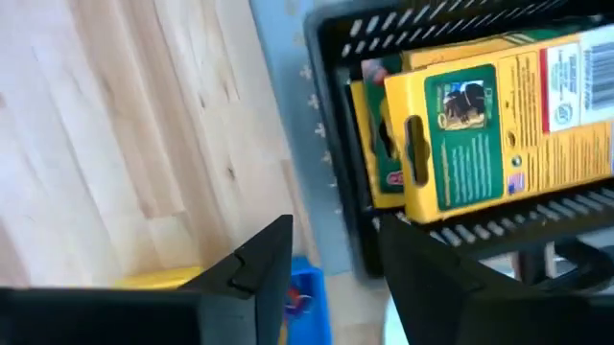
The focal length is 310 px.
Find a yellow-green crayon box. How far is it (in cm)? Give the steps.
Pixel: (502, 114)
Endpoints: (494, 51), (527, 196)
Size in pixels = sqrt((527 - 494)**2 + (196 - 51)**2) = 149 px
Physical size ~ 7.0 cm
Distance = focal length * physical size / size in pixels = 310 * 7.0 / 149 = 14.6 cm
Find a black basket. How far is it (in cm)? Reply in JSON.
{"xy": [574, 212], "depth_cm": 14.4}
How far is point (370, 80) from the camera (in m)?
0.157
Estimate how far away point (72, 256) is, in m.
0.332
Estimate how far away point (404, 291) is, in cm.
8.4
